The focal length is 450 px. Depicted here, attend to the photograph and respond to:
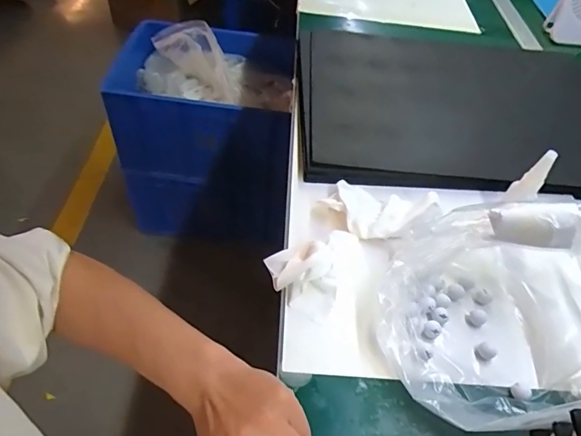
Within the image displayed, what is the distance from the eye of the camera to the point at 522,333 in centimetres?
45.6

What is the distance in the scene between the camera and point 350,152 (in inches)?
22.67

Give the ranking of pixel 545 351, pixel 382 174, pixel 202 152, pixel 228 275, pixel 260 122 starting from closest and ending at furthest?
pixel 545 351 < pixel 382 174 < pixel 260 122 < pixel 202 152 < pixel 228 275

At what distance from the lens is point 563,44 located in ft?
3.037

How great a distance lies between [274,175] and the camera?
132.0 centimetres

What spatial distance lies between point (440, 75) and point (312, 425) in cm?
58.2

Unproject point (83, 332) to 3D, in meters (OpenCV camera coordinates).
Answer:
(-0.179, 0.099, 0.390)

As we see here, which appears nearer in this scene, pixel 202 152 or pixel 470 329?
pixel 470 329

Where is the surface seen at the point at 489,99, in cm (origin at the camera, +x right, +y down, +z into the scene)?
(31.7, -18.9, 71.5)

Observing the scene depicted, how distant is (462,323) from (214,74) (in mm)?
1111

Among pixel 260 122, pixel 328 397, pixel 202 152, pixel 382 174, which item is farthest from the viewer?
pixel 202 152

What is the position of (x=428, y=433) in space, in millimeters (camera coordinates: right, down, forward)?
(119, 186, 385)

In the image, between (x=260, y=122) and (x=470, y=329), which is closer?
(x=470, y=329)

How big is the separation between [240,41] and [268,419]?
1384 millimetres

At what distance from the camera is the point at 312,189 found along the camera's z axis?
22.66 inches

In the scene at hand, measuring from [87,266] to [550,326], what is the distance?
458 millimetres

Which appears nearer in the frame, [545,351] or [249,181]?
[545,351]

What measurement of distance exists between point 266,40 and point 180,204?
60.7 cm

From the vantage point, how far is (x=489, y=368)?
0.425 m

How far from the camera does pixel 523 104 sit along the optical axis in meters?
0.715

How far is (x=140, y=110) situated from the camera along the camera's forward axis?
123.5 centimetres

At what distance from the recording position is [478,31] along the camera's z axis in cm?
92.6

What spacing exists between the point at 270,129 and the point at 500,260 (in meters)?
0.795
